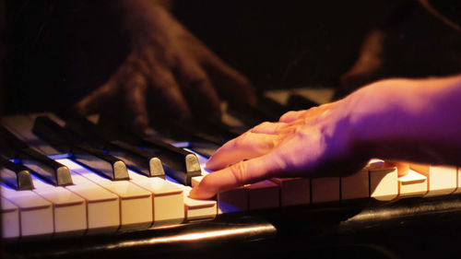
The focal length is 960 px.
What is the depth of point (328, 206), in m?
0.71
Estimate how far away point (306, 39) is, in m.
0.83
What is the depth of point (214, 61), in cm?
79.7
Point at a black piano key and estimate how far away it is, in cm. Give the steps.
Location: (157, 147)
Opposite edges: (100, 122), (200, 174)
Apparent span = sqrt((200 - 100)^2 + (174 - 122)^2) = 113 px
Physical span: about 8.6 cm
Distance from the camera = focal length * physical span / apparent span = 960 * 8.6 / 113 = 73.1 cm
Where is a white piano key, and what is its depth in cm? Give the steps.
Location: (126, 196)
Opposite edges: (60, 159), (151, 219)
Apparent span = sqrt((151 - 60)^2 + (219 - 159)^2) = 109 px
Physical span: about 7.4 cm
Distance from the camera = focal length * physical span / apparent span = 960 * 7.4 / 109 = 65.2 cm
